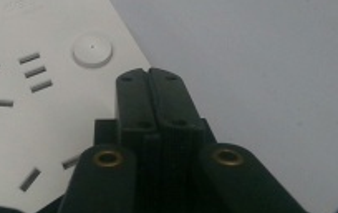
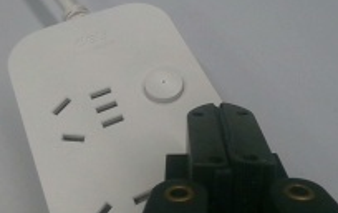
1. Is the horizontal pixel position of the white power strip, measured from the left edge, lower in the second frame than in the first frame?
no
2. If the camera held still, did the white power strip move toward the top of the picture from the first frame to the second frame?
no
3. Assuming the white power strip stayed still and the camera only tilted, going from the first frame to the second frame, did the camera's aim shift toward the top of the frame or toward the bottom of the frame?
toward the top of the frame
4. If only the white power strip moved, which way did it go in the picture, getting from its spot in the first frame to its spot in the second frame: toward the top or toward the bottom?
toward the bottom
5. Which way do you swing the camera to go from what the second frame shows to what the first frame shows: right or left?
right
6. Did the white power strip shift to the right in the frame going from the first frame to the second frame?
yes
